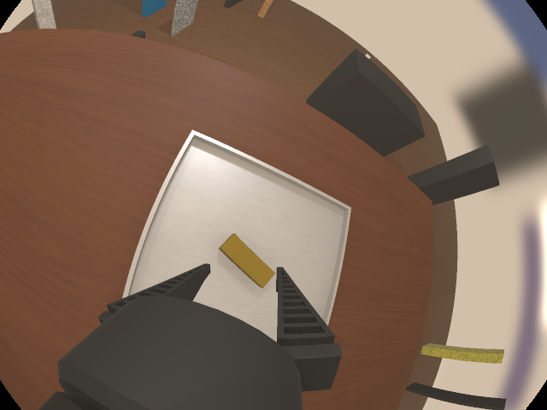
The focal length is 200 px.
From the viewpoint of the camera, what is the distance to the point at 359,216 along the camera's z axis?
29.8 cm

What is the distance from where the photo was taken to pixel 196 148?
0.688ft

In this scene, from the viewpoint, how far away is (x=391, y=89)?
110.5 cm

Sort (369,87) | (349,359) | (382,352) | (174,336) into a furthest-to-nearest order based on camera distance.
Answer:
(369,87)
(382,352)
(349,359)
(174,336)

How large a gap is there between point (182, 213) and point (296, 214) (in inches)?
5.18

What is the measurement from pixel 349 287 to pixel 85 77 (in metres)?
0.498

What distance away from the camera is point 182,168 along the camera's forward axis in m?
0.198

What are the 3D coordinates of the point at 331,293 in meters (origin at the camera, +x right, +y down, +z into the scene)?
(0.074, 0.114, 0.237)

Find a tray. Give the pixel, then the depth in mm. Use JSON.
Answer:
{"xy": [253, 210], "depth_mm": 223}

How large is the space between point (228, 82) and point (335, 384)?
1.591ft

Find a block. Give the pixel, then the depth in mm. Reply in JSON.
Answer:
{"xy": [246, 260], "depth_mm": 195}

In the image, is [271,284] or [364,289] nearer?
[271,284]

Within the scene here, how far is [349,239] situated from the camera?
0.279 m

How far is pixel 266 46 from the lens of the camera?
1.677m

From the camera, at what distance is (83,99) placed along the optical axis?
15.4cm

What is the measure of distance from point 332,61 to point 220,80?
272.9cm

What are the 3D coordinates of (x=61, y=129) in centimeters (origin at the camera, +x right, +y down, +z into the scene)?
(-26.3, -9.4, 13.7)

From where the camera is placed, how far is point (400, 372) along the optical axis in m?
0.278

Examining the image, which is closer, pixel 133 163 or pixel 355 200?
pixel 133 163
